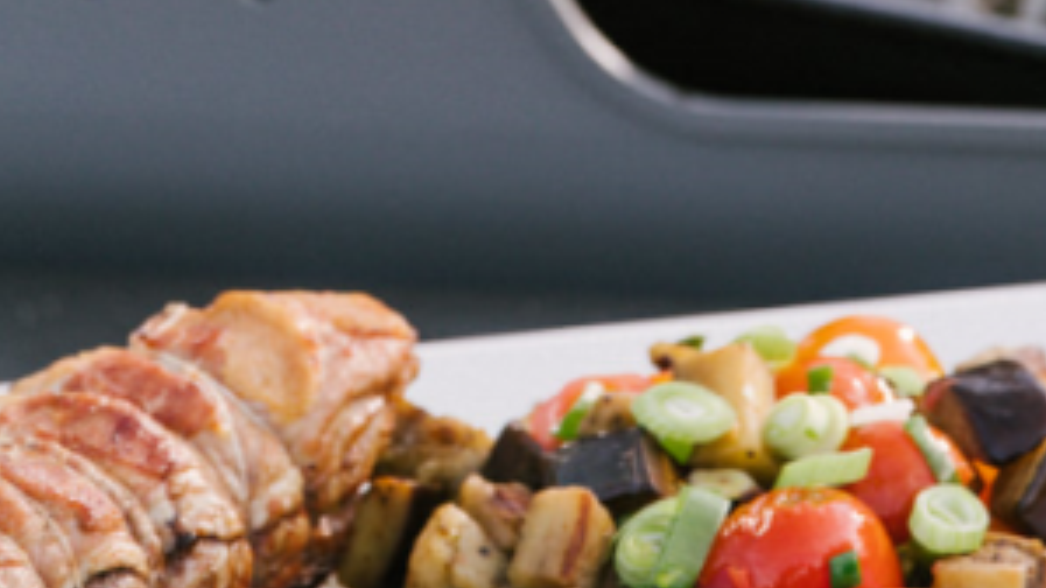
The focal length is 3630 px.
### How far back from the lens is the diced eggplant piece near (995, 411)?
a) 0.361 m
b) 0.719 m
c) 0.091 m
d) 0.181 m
b

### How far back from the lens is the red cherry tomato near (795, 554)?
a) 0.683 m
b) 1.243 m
a

